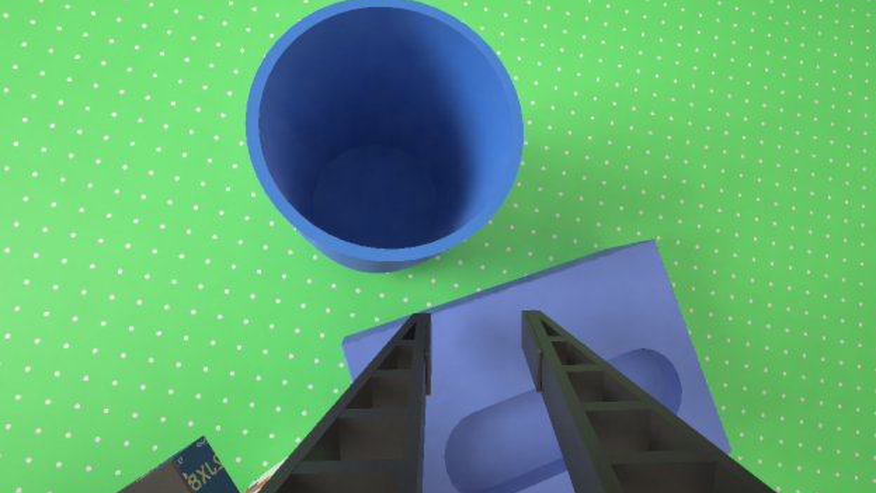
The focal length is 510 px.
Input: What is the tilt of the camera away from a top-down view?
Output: Roughly 10 deg
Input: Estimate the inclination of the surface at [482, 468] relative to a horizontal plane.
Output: Roughly 0 deg
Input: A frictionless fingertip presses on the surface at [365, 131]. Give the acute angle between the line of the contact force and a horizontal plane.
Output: Roughly 3 deg
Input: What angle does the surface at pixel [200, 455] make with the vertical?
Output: Roughly 24 deg
